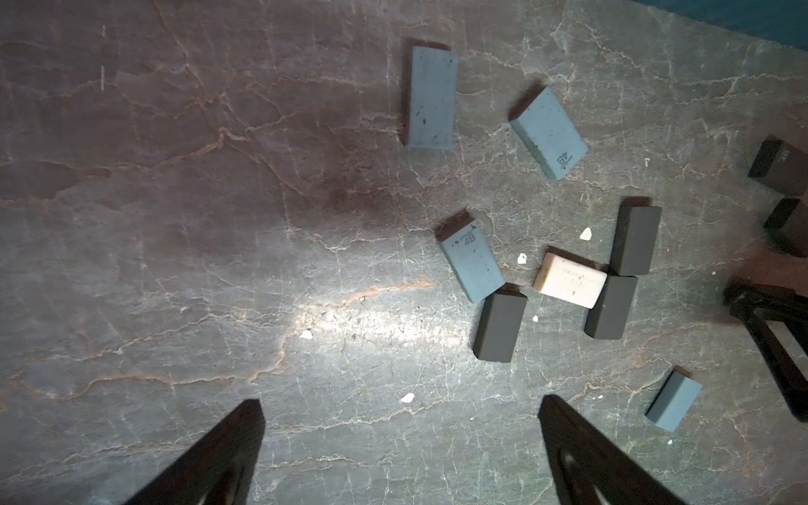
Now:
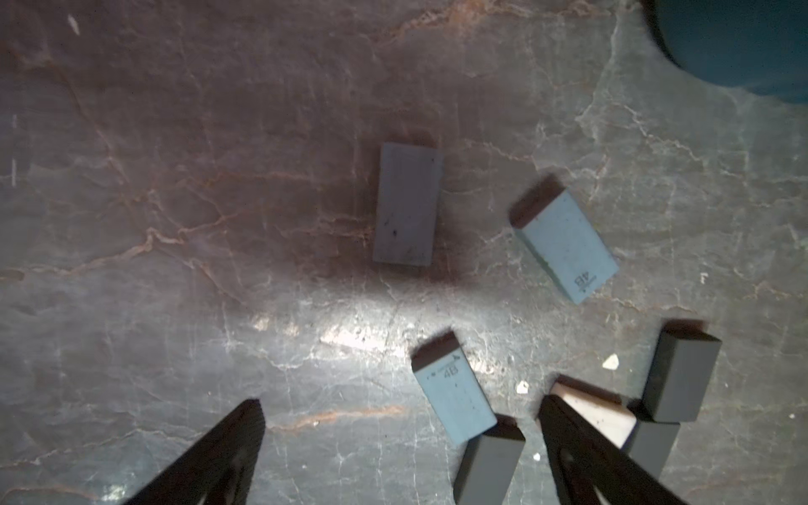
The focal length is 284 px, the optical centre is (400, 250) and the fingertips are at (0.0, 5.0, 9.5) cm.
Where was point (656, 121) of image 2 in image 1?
[607, 36]
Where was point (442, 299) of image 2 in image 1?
[458, 184]
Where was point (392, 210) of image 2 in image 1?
[422, 103]
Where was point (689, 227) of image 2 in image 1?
[635, 121]
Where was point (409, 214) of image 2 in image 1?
[435, 105]
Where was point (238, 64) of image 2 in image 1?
out of view
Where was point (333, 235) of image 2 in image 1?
[372, 131]
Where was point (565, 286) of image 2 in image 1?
[551, 165]
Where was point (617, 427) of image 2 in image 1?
[593, 282]
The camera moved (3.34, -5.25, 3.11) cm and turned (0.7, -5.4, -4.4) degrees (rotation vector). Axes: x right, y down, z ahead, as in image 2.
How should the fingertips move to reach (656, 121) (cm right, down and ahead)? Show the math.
Match in image 1: (607, 36)
Lens distortion: small, but non-square pixels can throw off triangulation
Depth by eye ~ 12.4 cm
Right of the camera ~ 11.2 cm
Down from the camera ~ -5.3 cm
From the fingertips = (right, down, depth) - fingertips = (11.2, -5.3, 12.4) - (0.0, 5.0, 9.5) = (11.2, -10.3, 2.9) cm
Would the fingertips close on that exact spot? no
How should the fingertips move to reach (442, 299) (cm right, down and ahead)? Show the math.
Match in image 1: (458, 184)
Lens distortion: small, but non-square pixels can throw off triangulation
Depth by eye ~ 13.4 cm
Right of the camera = (x - centre x) * depth / focal length = (442 - 400) * 13.4 / 284 = 2.0 cm
Down from the camera = (y - centre y) * depth / focal length = (299 - 250) * 13.4 / 284 = 2.3 cm
From the fingertips = (right, down, depth) - fingertips = (2.0, 2.3, 13.4) - (0.0, 5.0, 9.5) = (2.0, -2.7, 3.9) cm
Would the fingertips close on that exact spot? no
